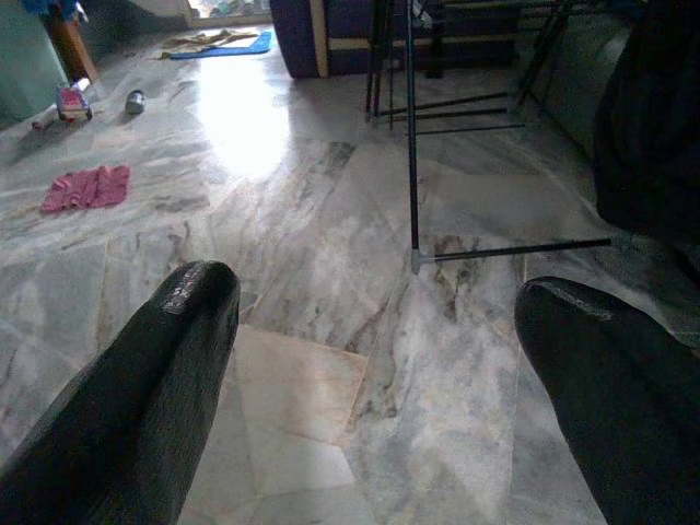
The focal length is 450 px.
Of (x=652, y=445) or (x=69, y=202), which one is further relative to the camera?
(x=69, y=202)

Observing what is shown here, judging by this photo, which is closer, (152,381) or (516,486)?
(152,381)

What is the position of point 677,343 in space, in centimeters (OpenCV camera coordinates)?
(5.0, 1.3, 6.9)

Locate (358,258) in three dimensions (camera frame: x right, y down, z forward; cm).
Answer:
(0.4, -0.8, 118.0)

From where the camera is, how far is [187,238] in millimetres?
1268

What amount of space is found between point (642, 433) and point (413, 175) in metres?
0.996

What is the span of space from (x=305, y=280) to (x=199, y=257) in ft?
1.033

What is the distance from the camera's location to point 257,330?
3.361ft

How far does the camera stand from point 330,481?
2.567 ft

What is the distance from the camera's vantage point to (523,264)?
45.00 inches

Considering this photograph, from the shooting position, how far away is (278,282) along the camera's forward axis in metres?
1.131

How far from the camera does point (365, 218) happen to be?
130.0cm

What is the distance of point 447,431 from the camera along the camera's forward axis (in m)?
0.839

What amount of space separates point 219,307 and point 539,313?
6.5 centimetres

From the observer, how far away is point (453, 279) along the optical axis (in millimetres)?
1110

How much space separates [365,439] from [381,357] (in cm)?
18.2

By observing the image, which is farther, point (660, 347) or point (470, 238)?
point (470, 238)

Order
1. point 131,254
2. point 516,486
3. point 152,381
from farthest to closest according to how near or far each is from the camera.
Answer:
point 131,254
point 516,486
point 152,381

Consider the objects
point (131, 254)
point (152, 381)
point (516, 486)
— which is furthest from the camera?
point (131, 254)

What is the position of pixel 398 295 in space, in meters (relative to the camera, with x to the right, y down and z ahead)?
(0.102, 0.083, 1.083)

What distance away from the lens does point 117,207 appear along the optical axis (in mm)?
1401

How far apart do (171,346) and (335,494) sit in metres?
0.802

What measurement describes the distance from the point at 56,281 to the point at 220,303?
1.330 metres
